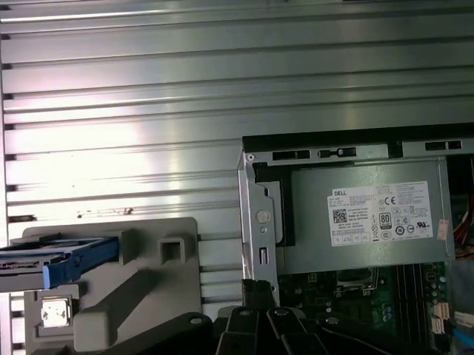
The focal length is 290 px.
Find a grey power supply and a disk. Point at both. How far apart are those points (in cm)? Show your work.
Grey power supply: pixel (355, 221), depth ≈ 21.7 cm
Disk: pixel (51, 258), depth ≈ 22.3 cm
Gap across the image ≈ 23.2 cm
Depth gap = 22.3 - 21.7 = 0.6 cm
Straight-line distance = sqrt(gap across the image^2 + depth gap^2) = sqrt(23.2^2 + 0.6^2) = 23.2 cm
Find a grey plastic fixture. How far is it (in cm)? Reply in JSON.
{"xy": [149, 289], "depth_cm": 36.0}
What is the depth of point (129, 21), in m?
0.384
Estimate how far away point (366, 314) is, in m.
0.355
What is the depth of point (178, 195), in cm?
37.4
